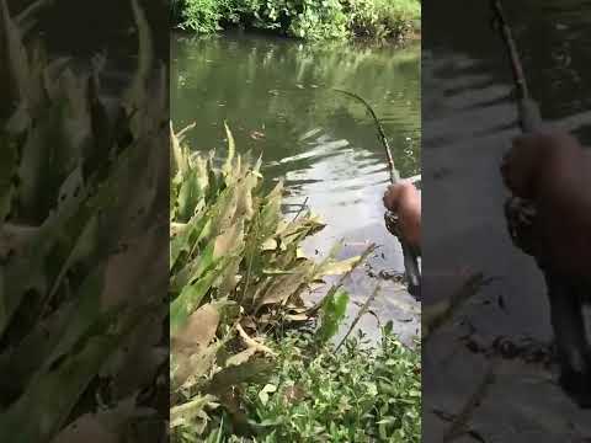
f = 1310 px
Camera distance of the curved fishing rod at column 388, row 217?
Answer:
3.84 meters
